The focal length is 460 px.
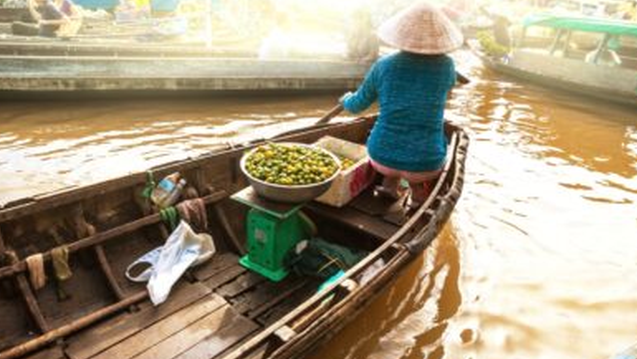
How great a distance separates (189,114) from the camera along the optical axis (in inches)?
414

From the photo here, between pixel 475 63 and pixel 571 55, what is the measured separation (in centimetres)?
380

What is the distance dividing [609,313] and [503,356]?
5.07 feet

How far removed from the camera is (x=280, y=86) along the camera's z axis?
11.8 metres

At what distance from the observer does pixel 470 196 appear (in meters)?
7.74

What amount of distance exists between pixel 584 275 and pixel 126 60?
33.6ft

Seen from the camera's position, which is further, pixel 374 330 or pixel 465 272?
pixel 465 272

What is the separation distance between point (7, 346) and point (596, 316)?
567 cm

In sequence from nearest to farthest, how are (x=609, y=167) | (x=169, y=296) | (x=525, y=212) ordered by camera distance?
(x=169, y=296) < (x=525, y=212) < (x=609, y=167)

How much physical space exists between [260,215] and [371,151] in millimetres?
1468

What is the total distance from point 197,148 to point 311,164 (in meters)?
4.84

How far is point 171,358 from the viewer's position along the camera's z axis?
11.6ft

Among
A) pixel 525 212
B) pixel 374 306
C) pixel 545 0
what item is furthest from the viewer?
pixel 545 0

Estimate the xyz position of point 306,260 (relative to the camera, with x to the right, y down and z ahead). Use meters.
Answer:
(-0.14, 0.82, 4.72)

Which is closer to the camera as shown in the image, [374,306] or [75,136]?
[374,306]

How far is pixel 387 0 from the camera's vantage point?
999 inches

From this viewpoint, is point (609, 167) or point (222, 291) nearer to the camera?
point (222, 291)

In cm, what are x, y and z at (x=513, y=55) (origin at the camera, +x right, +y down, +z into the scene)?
(608, -394, 1573)

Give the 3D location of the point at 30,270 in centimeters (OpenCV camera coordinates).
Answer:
(-244, 77, 362)

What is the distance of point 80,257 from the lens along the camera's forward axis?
13.4ft

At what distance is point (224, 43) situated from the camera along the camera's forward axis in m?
14.8

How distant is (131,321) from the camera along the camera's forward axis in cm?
379

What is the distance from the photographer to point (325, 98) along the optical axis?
497 inches
